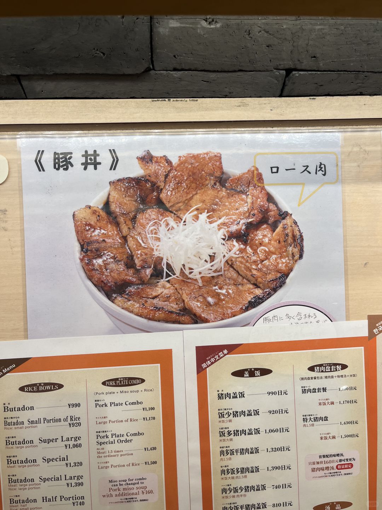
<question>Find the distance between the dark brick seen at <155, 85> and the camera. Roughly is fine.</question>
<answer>I'd estimate 0.72 m.</answer>
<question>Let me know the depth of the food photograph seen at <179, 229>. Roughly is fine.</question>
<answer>The depth is 0.71 m.</answer>
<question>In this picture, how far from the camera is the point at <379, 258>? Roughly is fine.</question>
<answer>I'd estimate 0.72 m.</answer>
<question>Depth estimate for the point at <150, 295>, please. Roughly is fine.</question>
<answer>Maybe 0.70 m.</answer>
